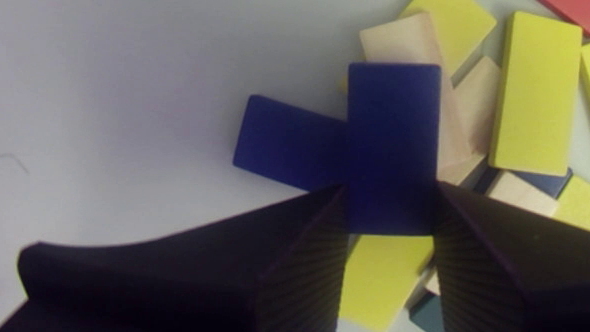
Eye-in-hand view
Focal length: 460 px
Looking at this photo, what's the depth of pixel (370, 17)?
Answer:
about 12.0 cm
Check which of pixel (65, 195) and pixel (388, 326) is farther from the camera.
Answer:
pixel (65, 195)
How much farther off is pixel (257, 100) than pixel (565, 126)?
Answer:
about 2.3 cm
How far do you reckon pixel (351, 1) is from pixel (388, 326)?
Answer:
about 9.6 cm
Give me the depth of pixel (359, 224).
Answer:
about 13.0 cm
